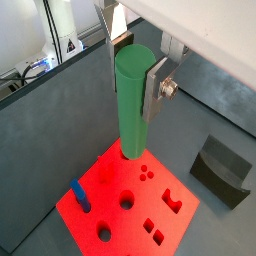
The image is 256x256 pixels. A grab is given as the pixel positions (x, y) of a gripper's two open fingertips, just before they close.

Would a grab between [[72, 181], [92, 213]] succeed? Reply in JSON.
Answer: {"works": true}

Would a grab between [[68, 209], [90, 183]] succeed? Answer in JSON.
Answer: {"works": true}

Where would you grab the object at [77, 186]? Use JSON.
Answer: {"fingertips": [[73, 205], [88, 189]]}

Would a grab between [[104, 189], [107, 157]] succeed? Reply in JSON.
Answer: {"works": true}

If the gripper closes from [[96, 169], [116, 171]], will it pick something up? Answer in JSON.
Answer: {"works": true}

